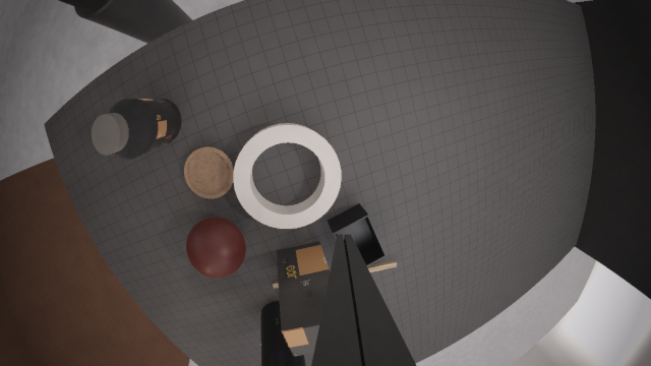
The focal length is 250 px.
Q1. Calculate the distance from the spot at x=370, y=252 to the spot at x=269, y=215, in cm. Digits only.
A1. 14.0

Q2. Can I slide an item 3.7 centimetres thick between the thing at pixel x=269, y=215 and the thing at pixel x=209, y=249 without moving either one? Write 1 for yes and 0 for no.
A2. 0

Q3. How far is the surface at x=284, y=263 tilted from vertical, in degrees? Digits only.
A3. 0

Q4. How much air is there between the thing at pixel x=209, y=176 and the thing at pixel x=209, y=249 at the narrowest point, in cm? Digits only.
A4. 2.0

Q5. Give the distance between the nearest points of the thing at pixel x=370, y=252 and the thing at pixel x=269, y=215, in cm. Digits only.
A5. 2.0

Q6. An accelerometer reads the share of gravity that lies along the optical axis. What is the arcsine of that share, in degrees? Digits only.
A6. 69

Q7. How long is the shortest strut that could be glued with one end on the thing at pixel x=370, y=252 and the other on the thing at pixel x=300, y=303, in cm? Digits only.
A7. 2.1

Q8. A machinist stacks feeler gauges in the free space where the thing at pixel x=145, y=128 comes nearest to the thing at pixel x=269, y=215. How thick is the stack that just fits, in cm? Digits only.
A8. 7.3

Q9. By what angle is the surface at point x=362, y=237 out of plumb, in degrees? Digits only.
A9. 90

